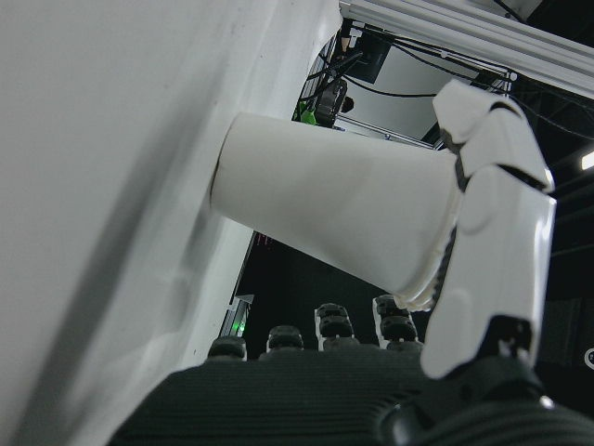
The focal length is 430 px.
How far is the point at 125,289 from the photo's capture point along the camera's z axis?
0.413 feet

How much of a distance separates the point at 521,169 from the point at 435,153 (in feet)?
0.368

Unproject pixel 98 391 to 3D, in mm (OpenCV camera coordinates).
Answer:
(-60, 50, 130)

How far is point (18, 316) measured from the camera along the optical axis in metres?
0.074

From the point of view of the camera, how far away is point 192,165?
15.6 cm

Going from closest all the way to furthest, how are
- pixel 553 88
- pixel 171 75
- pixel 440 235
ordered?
pixel 171 75, pixel 440 235, pixel 553 88

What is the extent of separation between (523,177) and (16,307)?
97mm

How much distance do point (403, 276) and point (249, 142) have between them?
9.2cm

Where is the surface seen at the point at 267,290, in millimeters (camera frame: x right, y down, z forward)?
(-49, 103, 689)

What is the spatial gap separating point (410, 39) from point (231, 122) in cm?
51.6

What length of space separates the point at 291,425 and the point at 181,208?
10.0cm

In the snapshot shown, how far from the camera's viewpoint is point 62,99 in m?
0.068

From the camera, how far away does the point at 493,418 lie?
0.063 meters

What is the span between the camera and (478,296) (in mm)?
75

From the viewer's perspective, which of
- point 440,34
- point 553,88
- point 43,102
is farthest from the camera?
point 553,88

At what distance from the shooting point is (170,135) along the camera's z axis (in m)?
0.123

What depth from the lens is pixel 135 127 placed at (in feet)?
0.321

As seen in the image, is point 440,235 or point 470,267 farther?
point 440,235

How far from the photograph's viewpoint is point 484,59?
1.980 ft

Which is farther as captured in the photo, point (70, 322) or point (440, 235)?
point (440, 235)

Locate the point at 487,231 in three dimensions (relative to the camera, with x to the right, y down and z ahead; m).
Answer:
(0.035, 0.001, 0.080)

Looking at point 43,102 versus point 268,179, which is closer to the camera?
point 43,102

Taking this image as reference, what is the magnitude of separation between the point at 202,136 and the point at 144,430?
10.6 centimetres
